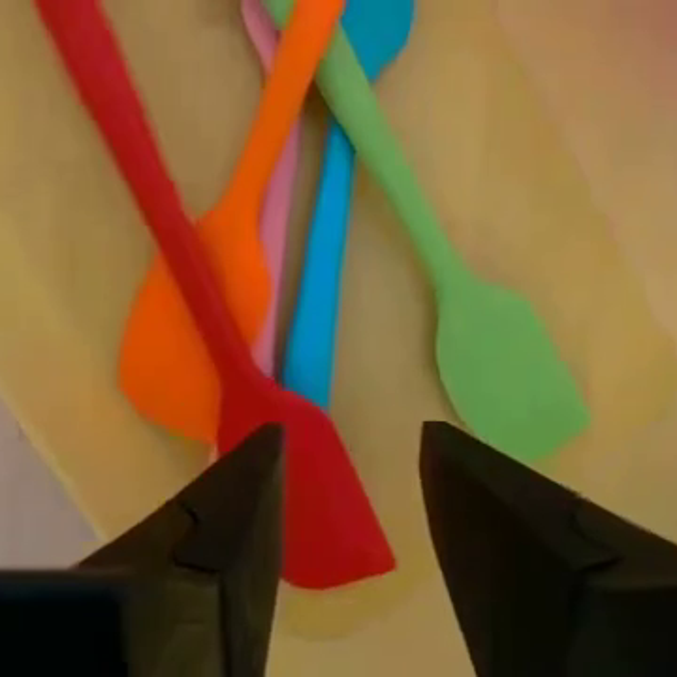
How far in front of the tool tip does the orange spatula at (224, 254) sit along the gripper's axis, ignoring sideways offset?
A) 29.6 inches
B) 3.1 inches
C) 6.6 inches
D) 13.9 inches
B) 3.1 inches
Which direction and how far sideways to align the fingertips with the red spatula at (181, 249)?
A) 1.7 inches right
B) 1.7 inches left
B) 1.7 inches left
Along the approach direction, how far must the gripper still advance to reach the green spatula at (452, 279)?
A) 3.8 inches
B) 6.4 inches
A) 3.8 inches
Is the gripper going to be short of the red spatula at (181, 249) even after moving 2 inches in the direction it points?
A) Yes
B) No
A) Yes
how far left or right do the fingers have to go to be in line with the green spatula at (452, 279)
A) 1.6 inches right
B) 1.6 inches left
A) 1.6 inches right
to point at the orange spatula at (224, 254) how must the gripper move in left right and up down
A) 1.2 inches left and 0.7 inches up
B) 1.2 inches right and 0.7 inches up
A) 1.2 inches left and 0.7 inches up
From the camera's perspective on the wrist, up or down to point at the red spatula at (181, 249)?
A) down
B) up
B) up
